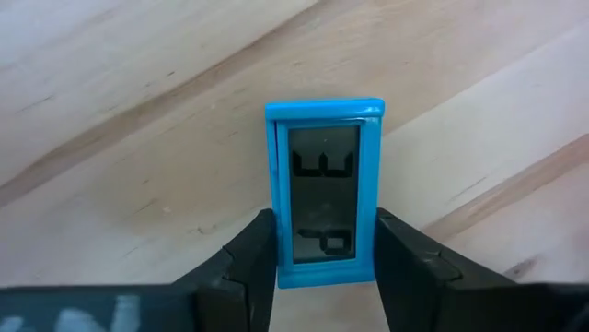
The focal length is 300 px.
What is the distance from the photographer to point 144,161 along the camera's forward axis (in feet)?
0.322

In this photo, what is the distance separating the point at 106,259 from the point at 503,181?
0.159 m

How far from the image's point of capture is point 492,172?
122 millimetres

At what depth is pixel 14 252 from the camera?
0.325 feet

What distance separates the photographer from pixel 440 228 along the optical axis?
12.5 cm

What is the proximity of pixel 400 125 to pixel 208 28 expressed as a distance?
0.241 ft

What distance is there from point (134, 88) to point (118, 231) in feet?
0.162

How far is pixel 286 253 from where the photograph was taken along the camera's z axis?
0.099 metres

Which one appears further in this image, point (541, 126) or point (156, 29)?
point (541, 126)

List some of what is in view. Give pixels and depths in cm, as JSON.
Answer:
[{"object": "small blue timer", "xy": [324, 188], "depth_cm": 9.6}]

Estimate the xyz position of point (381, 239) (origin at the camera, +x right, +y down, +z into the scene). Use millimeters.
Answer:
(26, 21, 90)

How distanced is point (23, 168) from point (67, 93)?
2.8cm

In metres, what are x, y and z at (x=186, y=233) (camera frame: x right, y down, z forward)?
(-0.040, 0.023, 0.107)

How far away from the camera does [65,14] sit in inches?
3.31

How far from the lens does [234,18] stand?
0.091 metres

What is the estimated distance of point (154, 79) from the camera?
0.092m
